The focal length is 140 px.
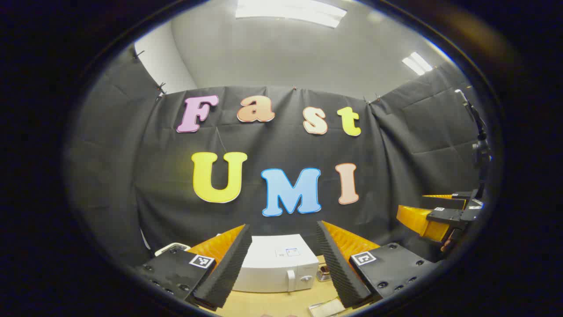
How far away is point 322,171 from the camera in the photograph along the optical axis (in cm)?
89.5

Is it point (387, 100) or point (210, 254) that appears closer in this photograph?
point (210, 254)

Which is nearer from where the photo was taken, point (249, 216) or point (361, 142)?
point (249, 216)

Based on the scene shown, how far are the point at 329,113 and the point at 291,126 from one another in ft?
1.275

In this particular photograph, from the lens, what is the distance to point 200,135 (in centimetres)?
82.0

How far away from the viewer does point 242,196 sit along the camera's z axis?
2.511 feet

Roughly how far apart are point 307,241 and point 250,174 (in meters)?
0.605

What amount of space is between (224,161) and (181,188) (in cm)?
34.2

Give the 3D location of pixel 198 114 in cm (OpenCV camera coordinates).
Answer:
(-61.9, -39.1, 85.9)

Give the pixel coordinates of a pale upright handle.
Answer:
[290,280]

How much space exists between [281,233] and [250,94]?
115.6cm

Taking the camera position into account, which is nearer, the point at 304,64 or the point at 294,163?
the point at 294,163

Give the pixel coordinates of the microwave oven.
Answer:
[276, 268]

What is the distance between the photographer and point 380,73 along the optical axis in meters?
1.527

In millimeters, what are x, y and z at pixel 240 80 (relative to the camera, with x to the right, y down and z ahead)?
(-767, -1714, 2166)

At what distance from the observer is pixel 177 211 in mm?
633

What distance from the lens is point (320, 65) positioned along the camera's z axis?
5.583 feet

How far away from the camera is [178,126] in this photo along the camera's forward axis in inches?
31.35

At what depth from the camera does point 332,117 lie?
1054 mm
